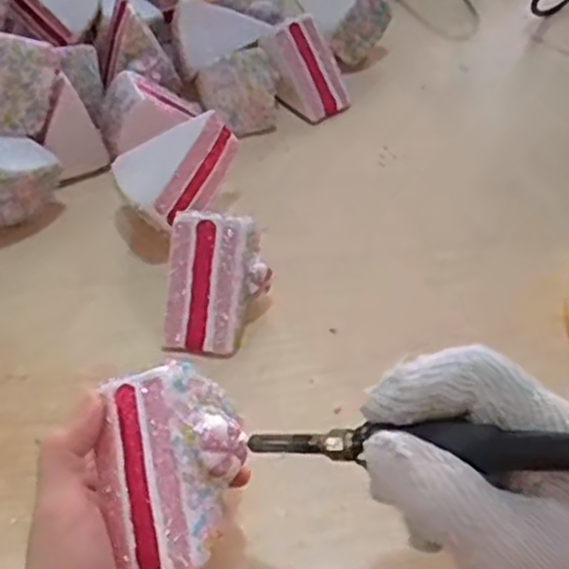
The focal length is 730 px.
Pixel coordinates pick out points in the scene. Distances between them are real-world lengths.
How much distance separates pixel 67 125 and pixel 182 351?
0.656ft

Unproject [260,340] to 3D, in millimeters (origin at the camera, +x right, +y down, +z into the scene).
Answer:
(-16, 37, 482)

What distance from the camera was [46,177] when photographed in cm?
51.2

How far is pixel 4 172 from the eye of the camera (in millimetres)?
485

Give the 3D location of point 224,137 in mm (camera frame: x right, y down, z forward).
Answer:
(-43, -105, 515)

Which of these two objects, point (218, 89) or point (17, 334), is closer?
point (17, 334)

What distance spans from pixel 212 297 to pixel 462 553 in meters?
0.25

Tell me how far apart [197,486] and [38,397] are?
172 mm

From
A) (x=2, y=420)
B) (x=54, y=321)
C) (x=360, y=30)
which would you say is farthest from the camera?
(x=360, y=30)

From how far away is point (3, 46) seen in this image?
483 millimetres

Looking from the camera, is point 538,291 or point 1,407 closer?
point 1,407

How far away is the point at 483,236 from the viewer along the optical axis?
547 millimetres

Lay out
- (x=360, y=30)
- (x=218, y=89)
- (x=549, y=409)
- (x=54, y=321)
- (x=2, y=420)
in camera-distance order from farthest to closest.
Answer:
1. (x=360, y=30)
2. (x=218, y=89)
3. (x=54, y=321)
4. (x=2, y=420)
5. (x=549, y=409)

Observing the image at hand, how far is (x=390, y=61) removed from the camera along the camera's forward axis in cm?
69.9

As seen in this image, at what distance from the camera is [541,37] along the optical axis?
72.5cm

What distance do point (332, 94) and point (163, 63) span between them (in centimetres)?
14.9

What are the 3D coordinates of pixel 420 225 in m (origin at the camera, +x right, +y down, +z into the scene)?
(0.103, -0.046, 0.557)

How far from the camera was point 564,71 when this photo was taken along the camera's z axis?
70.0cm

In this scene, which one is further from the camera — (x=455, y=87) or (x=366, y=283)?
(x=455, y=87)

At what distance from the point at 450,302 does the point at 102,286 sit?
0.24 metres

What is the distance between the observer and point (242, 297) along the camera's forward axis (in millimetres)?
468

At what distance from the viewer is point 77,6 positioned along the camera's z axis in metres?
0.59

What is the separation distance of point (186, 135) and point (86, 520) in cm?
28.1
